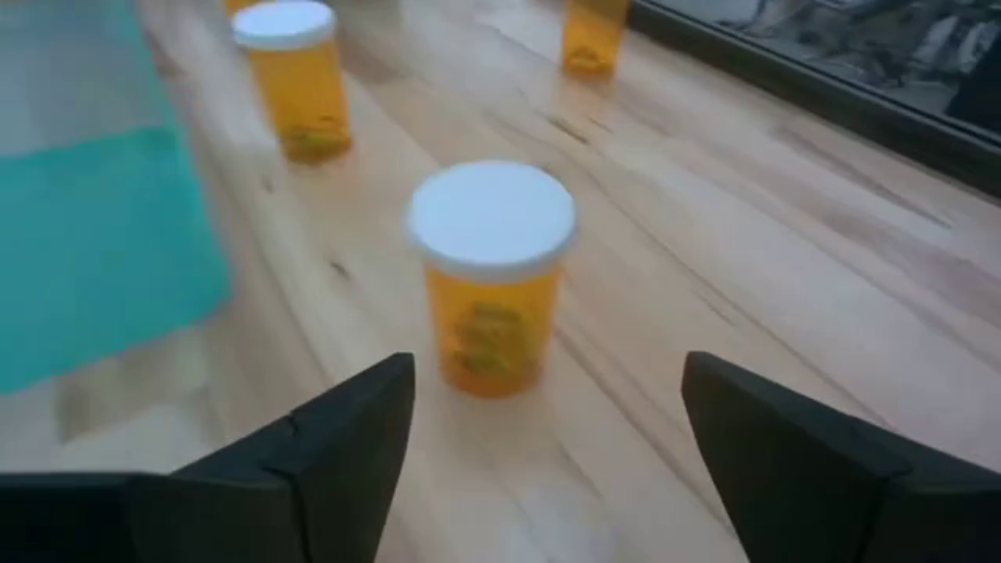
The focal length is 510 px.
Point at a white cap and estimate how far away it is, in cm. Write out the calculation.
Location: (491, 219)
Edges: (409, 222), (574, 222)
Apparent size = 574 - 409 = 165 px
Actual size ~ 4.5 cm
Distance from the camera = focal length * actual size / apparent size = 510 * 4.5 / 165 = 13.9 cm
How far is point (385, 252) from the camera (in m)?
0.218
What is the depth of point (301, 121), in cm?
25.2
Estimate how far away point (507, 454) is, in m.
0.157
